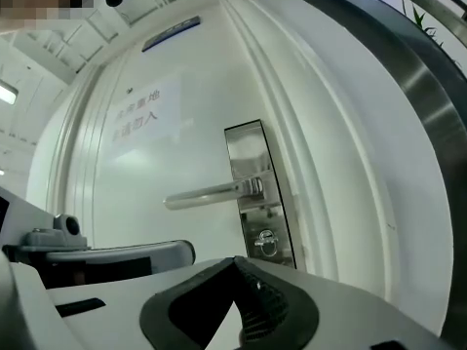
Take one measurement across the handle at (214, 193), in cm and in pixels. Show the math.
Actual span: about 12.7 cm
Endpoints: (165, 203), (263, 185)
Span in pixels = sqrt((263 - 165)^2 + (203 - 185)^2) = 100 px
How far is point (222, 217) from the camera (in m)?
0.237
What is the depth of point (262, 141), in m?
0.238
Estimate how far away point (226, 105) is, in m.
0.280
